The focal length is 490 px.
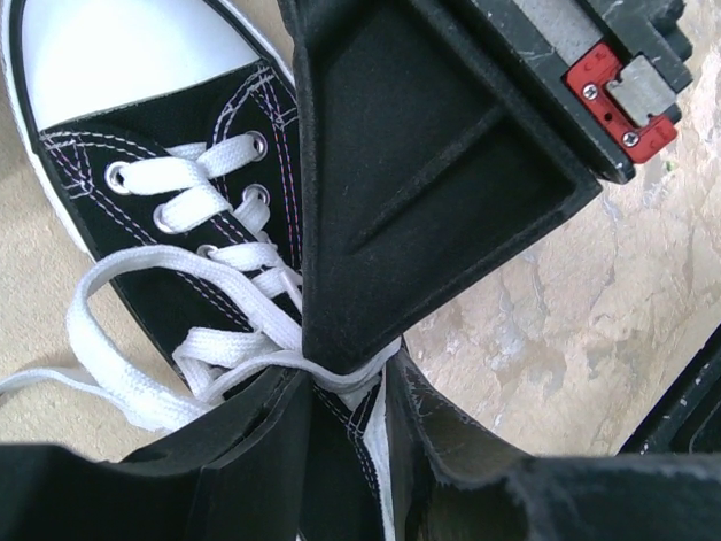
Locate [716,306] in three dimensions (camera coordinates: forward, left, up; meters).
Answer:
(0.266, -0.199, -0.020)

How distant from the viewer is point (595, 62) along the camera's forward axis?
7.5 cm

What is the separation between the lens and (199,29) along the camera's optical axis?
15.4 centimetres

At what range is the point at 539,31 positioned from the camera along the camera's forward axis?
7.6cm

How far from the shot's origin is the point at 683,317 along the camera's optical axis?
0.259 metres

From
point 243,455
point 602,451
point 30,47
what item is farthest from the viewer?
point 602,451

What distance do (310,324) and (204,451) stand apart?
0.055 m

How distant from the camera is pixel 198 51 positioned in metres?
0.152

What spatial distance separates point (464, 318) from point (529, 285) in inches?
1.49

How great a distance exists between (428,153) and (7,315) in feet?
0.500

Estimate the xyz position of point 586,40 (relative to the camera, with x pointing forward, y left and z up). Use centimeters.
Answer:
(7.6, -3.5, 3.6)

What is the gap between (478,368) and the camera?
220 millimetres

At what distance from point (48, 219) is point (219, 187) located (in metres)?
0.066

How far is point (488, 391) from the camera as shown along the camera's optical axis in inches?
8.74

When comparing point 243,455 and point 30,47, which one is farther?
point 30,47

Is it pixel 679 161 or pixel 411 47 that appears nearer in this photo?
pixel 411 47

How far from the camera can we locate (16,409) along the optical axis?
0.548 ft

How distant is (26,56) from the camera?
0.135m

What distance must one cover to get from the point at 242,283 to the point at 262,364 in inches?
0.93

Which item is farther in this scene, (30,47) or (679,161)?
(679,161)

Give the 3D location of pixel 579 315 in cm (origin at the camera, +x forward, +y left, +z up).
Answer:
(23.8, -10.7, -2.2)

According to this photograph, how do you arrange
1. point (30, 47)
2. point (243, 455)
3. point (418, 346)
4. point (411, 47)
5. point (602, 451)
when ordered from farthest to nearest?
point (602, 451), point (418, 346), point (30, 47), point (411, 47), point (243, 455)

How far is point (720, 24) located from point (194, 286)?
1.030ft
